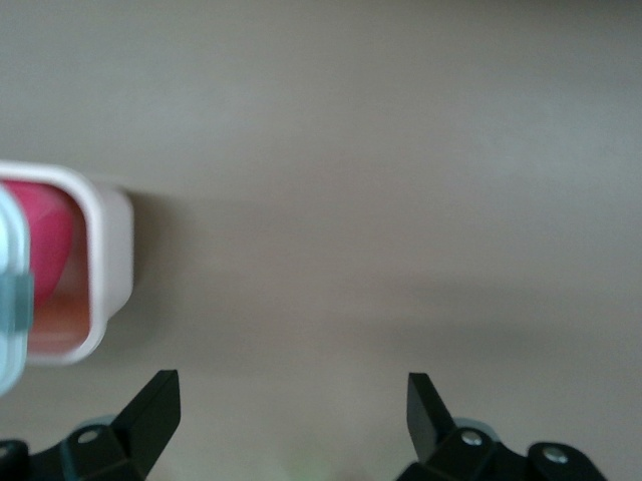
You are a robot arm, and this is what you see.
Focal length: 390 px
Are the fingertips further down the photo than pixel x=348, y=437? No.
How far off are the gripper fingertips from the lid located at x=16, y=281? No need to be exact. 37 cm.
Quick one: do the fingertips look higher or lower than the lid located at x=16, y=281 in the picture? Lower.
